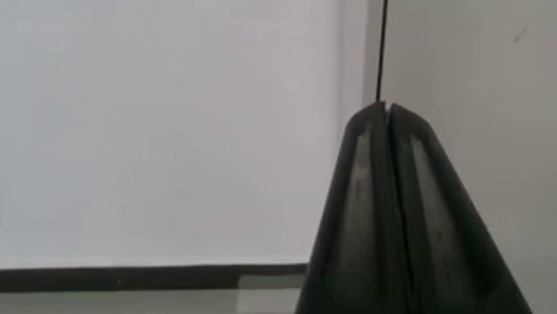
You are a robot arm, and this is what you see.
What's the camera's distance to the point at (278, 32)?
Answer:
approximately 688mm
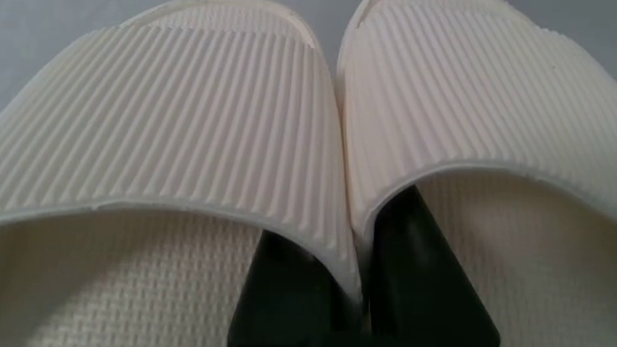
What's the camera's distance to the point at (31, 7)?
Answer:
approximately 818mm
